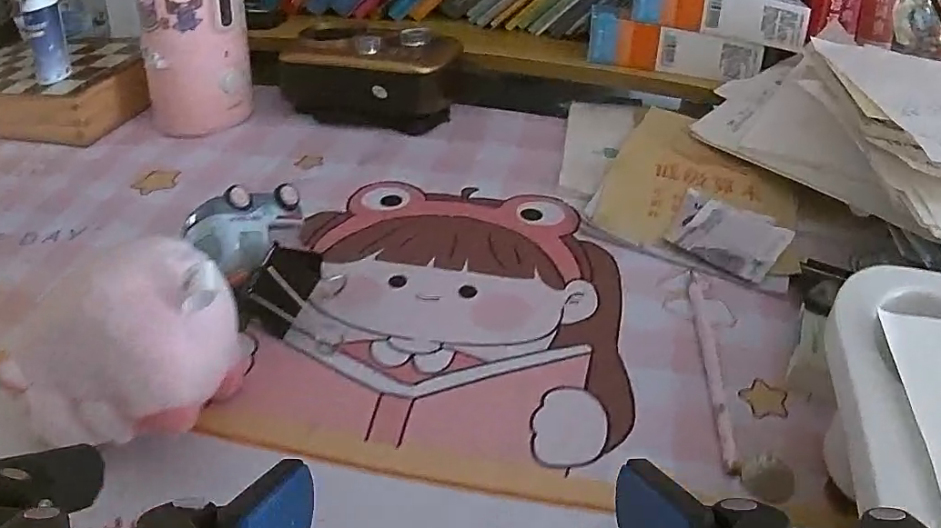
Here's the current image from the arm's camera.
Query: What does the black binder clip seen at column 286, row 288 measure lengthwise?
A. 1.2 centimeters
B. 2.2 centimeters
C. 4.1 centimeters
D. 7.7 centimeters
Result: C
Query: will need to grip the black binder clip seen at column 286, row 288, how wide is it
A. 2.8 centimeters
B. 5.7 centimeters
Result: A
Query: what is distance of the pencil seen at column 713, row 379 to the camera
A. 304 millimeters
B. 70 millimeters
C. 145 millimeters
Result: A
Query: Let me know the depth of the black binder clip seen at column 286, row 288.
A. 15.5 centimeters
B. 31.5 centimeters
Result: B
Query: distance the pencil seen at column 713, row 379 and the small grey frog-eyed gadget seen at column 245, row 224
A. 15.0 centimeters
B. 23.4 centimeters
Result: B
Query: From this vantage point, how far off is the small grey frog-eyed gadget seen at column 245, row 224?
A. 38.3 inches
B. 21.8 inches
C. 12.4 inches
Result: C
